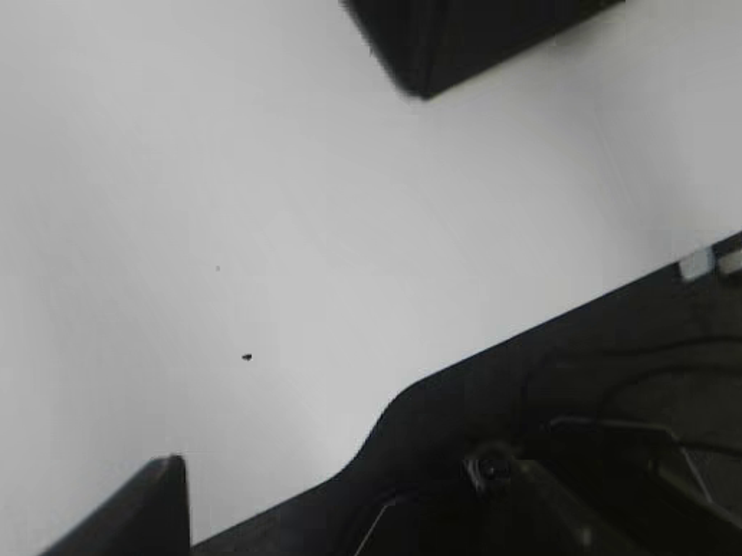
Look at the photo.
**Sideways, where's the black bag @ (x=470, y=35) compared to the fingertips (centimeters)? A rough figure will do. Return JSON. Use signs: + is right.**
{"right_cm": 7}

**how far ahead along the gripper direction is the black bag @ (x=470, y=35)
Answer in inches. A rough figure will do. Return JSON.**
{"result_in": 11}

